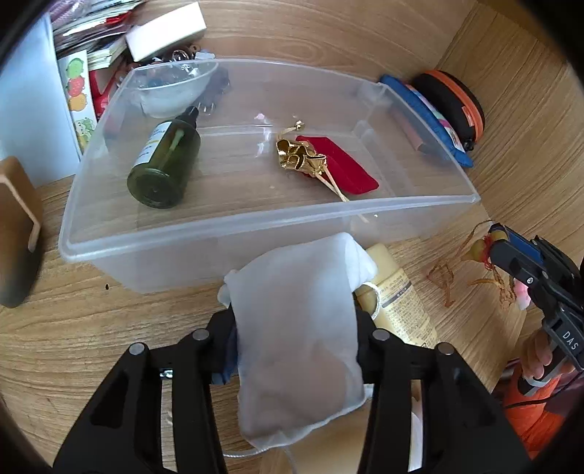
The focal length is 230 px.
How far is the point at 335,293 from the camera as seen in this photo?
3.29 inches

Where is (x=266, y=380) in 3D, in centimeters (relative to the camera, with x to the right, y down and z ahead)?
(-0.8, 4.8, 6.3)

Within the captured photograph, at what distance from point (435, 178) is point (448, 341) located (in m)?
0.152

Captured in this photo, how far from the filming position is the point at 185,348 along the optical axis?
0.065 metres

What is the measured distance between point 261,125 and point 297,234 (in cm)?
16.6

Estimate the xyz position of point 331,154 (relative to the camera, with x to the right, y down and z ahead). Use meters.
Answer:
(0.037, -0.077, 0.198)

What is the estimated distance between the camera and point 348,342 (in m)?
0.071

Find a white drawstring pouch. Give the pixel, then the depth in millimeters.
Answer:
(292, 328), 75 millimeters

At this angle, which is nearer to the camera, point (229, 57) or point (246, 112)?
point (246, 112)

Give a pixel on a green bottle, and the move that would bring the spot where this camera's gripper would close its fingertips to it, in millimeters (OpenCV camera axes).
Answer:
(164, 164), offset (-74, -76, -20)

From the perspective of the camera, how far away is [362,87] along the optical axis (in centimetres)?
19.2

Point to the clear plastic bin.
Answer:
[204, 233]

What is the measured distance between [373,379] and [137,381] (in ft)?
0.256

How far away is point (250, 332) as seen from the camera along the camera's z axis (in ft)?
0.262

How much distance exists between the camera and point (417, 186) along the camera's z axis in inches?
7.72

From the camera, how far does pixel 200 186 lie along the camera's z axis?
0.519ft

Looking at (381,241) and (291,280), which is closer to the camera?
(291,280)

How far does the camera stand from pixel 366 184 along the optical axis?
0.187 metres

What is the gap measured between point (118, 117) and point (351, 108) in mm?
227

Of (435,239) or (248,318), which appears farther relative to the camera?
(435,239)
